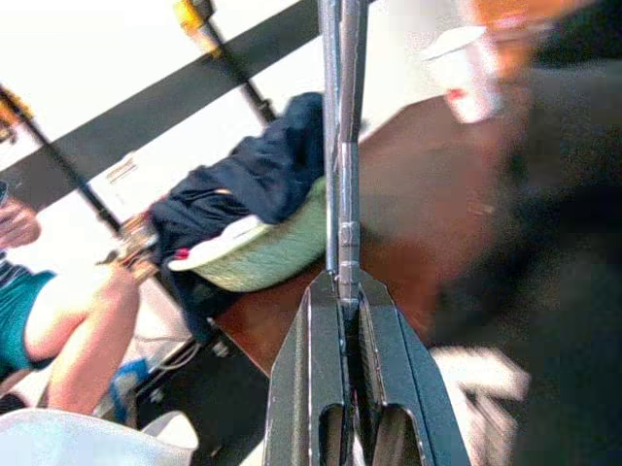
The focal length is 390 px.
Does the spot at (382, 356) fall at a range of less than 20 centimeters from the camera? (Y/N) Y
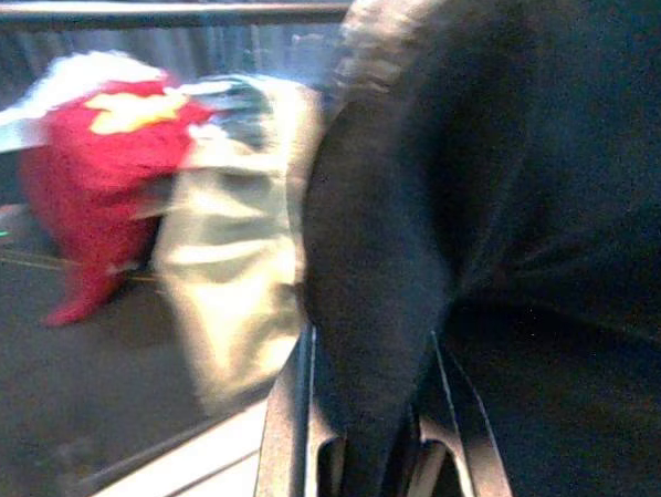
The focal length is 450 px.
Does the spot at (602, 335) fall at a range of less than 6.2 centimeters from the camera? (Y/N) N
